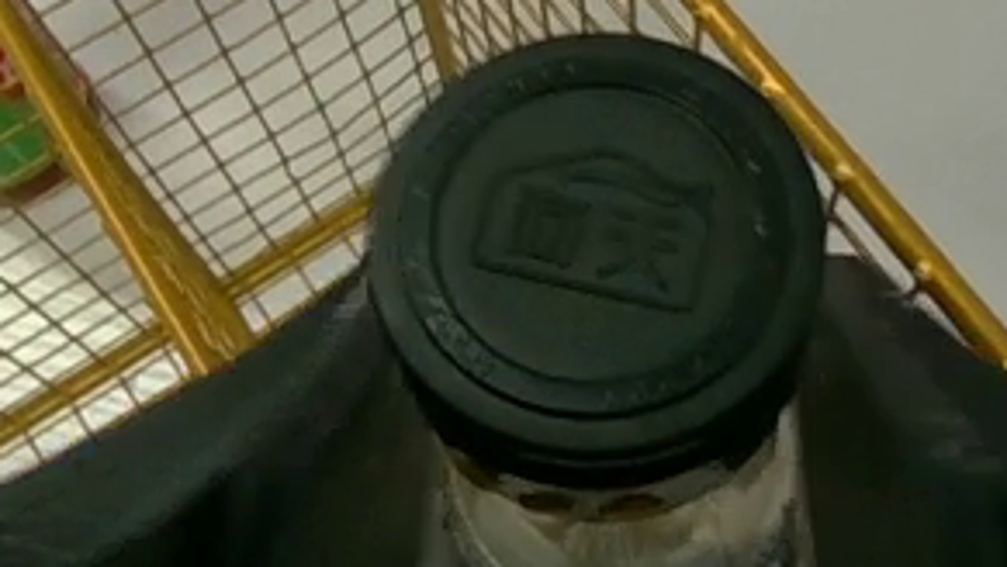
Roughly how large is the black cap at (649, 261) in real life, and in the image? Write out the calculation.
Actual size ≈ 3.3 cm
Opposite edges: (368, 261), (821, 261)
Apparent size = 821 - 368 = 453 px
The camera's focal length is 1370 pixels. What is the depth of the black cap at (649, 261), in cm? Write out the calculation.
Depth = focal length * actual size / apparent size = 1370 * 3.3 / 453 = 10.0 cm
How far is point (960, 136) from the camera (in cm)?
40.4
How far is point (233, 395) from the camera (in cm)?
9.9
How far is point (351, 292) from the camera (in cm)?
12.4
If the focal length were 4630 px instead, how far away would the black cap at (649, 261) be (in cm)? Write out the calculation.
Depth = focal length * actual size / apparent size = 4630 * 3.3 / 453 = 33.7 cm
